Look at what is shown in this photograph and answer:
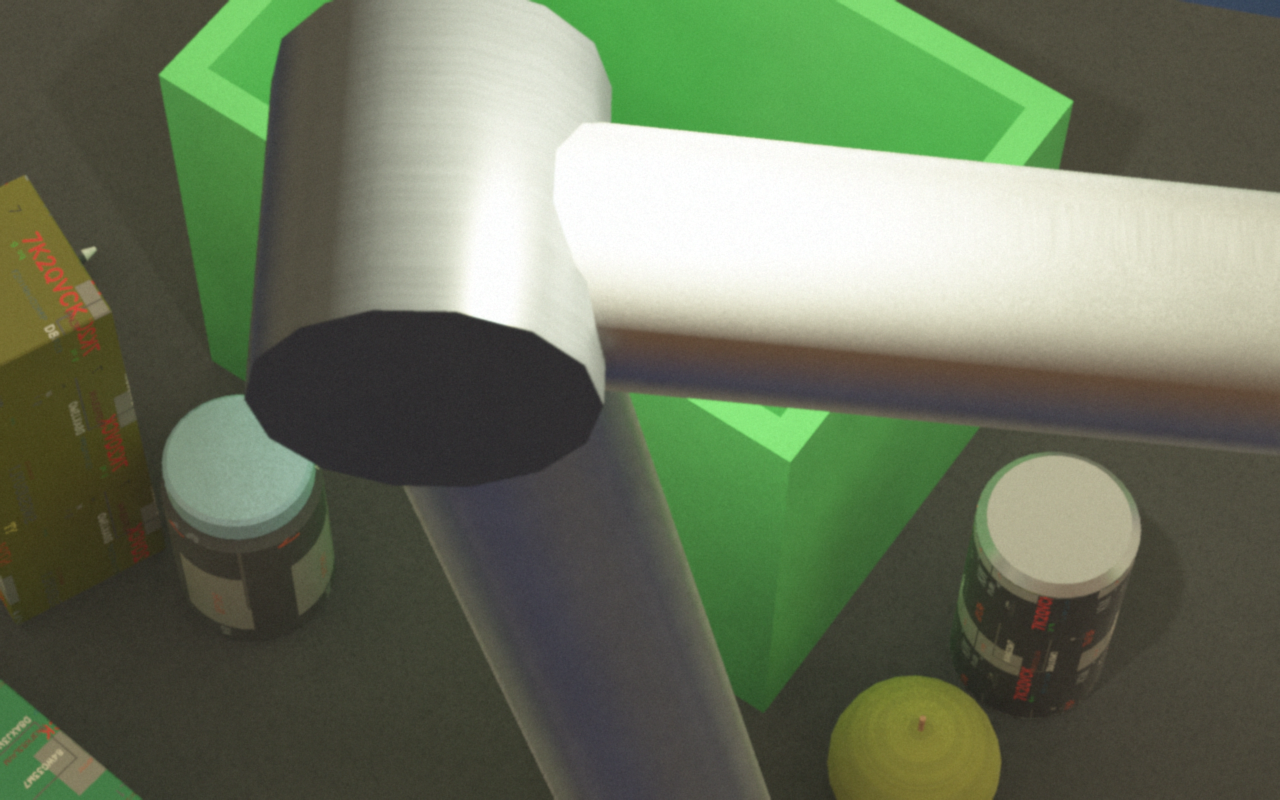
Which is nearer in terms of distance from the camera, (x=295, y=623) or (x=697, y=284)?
(x=697, y=284)

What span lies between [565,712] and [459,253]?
0.804ft

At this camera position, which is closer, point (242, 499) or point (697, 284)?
point (697, 284)

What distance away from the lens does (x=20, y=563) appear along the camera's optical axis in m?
1.426

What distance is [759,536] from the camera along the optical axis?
52.12 inches

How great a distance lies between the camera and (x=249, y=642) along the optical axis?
1464mm

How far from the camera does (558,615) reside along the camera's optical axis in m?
0.929

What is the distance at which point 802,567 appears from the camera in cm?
136.9

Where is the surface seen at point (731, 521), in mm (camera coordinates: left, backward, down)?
(-36, -1329, 47)

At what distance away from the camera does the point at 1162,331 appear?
2.654 feet

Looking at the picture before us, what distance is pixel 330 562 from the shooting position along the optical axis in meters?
1.456

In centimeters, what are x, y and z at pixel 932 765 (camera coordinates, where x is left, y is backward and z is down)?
(-11.8, -137.1, 14.7)

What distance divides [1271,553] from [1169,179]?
0.199 m

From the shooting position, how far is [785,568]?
1344mm

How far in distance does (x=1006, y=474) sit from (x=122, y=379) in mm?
356

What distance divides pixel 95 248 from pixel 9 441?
0.727ft

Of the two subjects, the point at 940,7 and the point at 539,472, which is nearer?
the point at 539,472

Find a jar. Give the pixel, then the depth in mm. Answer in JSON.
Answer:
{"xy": [245, 523], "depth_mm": 1375}
